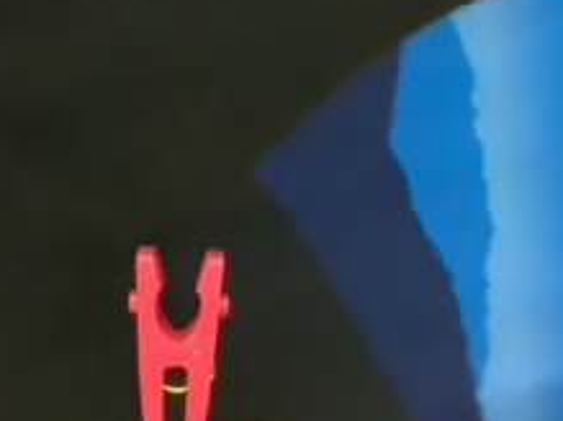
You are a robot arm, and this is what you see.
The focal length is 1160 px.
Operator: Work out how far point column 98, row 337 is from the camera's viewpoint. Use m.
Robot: Approximately 0.300 metres.
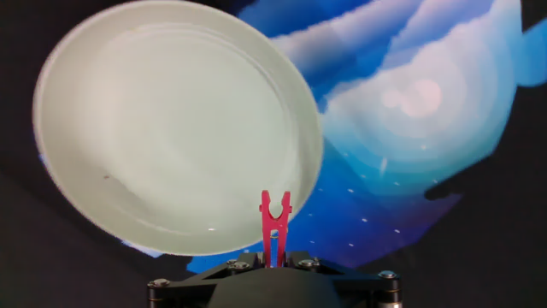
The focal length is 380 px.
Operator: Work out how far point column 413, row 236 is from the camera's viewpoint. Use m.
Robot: Approximately 0.347 metres.
